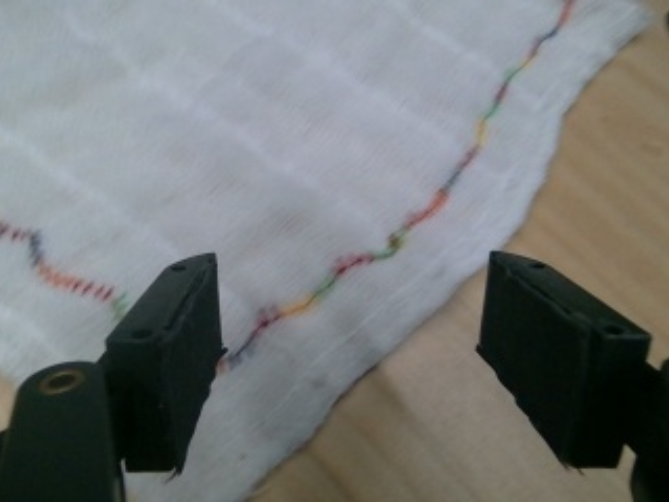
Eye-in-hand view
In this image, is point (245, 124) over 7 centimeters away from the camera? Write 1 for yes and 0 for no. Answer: 1
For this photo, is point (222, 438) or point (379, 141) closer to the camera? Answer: Point (222, 438)
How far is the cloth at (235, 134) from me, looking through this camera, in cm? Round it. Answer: 16 centimeters
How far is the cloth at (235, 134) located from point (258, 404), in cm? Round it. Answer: 9 centimeters
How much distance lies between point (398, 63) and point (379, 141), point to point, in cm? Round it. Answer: 4 centimeters
